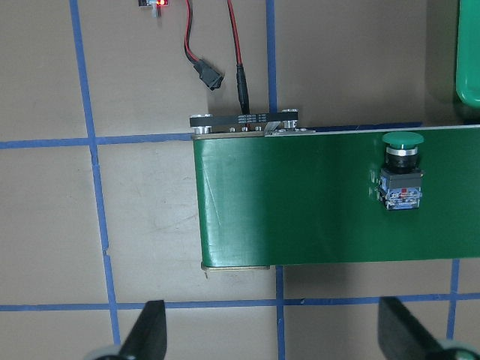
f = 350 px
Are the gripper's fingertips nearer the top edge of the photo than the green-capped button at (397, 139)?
No.
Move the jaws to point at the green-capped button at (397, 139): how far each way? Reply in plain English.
You'd go 148 mm right and 78 mm up.
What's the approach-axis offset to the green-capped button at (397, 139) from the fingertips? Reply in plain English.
212 mm ahead.
